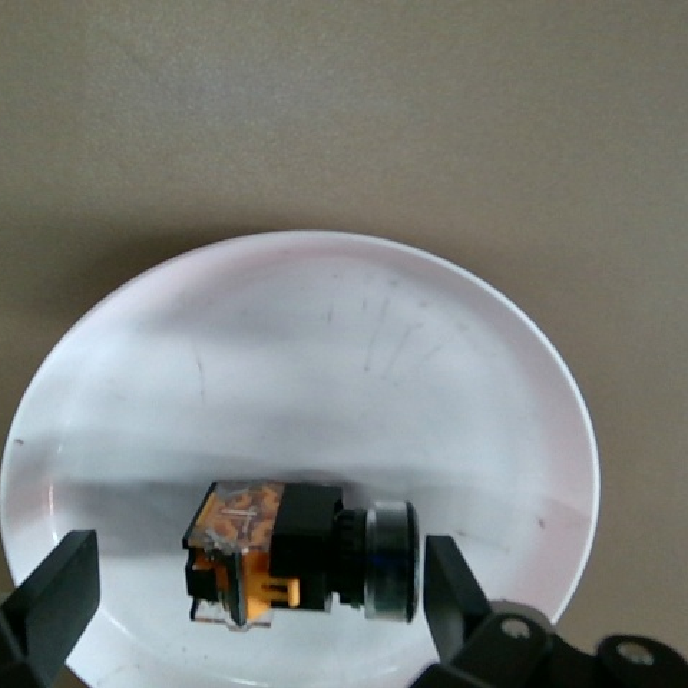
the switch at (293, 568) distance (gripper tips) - 1.2 cm
